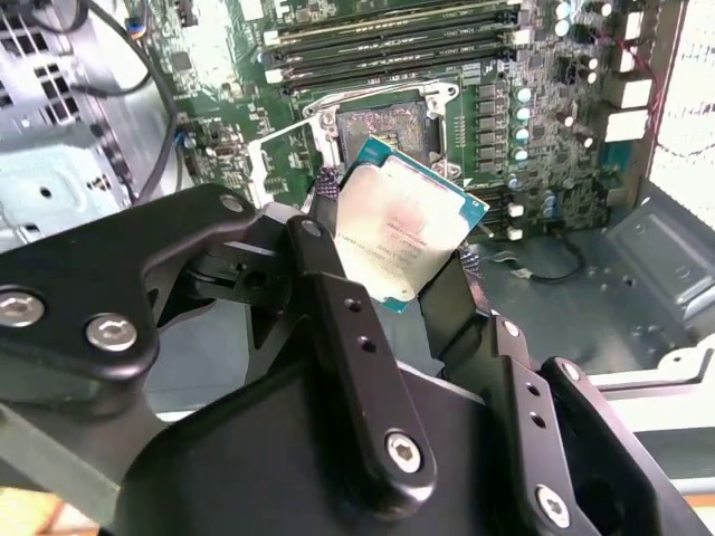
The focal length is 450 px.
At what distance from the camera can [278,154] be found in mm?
313

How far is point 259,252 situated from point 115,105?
0.913 ft

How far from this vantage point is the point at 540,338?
0.861 ft

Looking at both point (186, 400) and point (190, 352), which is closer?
point (186, 400)

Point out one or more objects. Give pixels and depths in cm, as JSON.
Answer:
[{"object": "silver cpu cover", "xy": [280, 156], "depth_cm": 31.4}]

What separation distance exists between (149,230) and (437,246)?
0.09 metres

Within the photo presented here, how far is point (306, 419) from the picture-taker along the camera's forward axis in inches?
2.63

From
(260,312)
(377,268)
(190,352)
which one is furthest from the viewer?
(190,352)

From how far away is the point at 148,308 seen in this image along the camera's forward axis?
6.7 centimetres

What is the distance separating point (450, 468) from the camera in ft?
0.23

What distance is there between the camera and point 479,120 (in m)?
0.29

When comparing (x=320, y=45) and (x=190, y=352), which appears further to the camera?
(x=190, y=352)

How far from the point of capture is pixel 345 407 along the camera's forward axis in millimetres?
66

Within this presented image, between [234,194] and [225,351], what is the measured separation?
0.21 m

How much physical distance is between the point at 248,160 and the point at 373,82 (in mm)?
103

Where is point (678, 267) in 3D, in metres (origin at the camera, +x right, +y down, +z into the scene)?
(0.171, 0.001, 0.232)

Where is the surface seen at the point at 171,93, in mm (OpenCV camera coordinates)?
(-122, -114, 291)

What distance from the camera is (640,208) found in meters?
0.28
